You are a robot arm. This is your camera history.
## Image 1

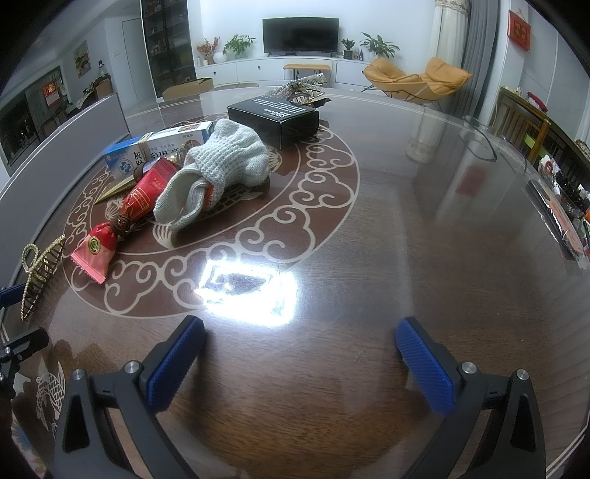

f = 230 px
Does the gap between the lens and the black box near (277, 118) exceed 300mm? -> no
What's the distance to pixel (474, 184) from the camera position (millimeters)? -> 211
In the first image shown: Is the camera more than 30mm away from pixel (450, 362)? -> yes
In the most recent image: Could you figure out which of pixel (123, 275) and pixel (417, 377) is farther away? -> pixel (123, 275)
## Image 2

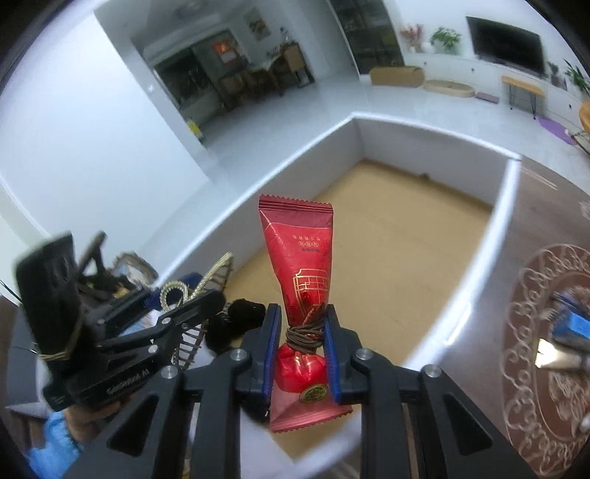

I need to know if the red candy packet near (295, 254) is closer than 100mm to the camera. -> no
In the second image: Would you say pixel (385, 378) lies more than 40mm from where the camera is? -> yes
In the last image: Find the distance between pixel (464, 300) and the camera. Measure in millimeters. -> 210
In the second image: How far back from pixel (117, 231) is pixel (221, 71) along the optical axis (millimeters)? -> 1717
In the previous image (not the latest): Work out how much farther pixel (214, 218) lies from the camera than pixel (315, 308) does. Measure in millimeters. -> 45
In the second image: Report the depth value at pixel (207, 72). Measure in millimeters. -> 3494
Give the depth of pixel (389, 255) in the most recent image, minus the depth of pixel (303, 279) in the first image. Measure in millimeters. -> 189
